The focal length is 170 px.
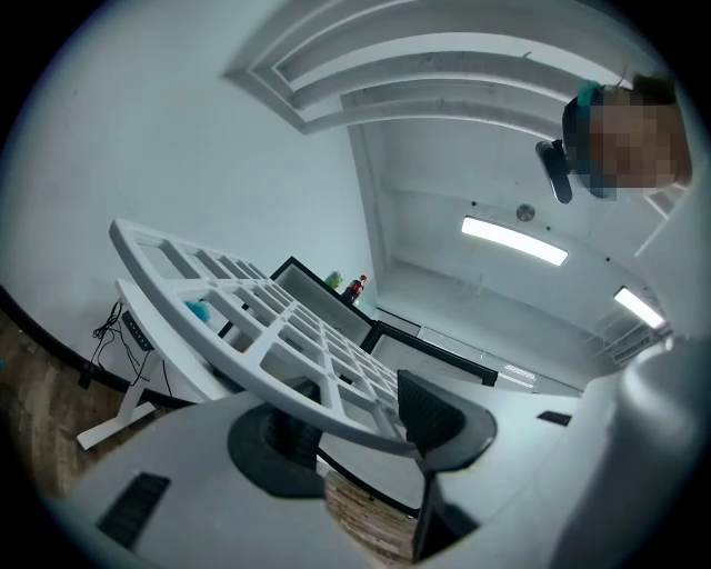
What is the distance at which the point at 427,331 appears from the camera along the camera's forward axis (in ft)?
8.452

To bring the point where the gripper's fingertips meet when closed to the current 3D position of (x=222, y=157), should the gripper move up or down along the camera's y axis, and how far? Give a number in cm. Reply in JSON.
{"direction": "up", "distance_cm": 70.8}

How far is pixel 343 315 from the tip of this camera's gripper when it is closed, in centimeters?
53.6

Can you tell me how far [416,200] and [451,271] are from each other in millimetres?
1363

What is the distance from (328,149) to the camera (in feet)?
3.671

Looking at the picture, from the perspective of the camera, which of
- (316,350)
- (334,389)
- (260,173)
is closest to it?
(334,389)

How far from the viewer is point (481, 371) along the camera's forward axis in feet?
1.237

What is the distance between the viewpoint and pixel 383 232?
257.7 cm

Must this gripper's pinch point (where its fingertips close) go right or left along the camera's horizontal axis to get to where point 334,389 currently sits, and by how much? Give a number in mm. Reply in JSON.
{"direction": "left", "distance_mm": 19}

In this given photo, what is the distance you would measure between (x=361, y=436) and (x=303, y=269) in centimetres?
56.9

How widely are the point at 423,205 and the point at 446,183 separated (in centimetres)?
48.3

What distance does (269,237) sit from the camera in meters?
0.988

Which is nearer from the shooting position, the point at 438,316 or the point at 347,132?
the point at 347,132

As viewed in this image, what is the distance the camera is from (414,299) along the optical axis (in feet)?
9.217

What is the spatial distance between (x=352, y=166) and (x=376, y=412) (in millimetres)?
1824

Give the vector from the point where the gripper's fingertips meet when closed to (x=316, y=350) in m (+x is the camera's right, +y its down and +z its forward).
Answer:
(-0.034, -0.013, -0.012)

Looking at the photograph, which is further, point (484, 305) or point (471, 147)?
point (484, 305)

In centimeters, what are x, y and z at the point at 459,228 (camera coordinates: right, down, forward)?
(141.2, -80.9, 206.6)

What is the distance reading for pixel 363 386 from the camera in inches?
3.97

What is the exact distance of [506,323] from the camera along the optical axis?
216.2cm

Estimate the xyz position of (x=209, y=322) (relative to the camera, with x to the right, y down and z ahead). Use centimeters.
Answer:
(-81.4, 20.1, 72.7)

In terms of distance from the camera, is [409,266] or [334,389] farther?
[409,266]

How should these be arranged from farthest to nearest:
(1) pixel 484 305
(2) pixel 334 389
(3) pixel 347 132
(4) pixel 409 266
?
(4) pixel 409 266
(1) pixel 484 305
(3) pixel 347 132
(2) pixel 334 389

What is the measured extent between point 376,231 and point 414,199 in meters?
0.730

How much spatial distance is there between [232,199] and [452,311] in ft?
9.868

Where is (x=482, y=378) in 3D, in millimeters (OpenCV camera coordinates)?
(346, 258, 368)

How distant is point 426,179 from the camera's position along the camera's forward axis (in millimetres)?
1779
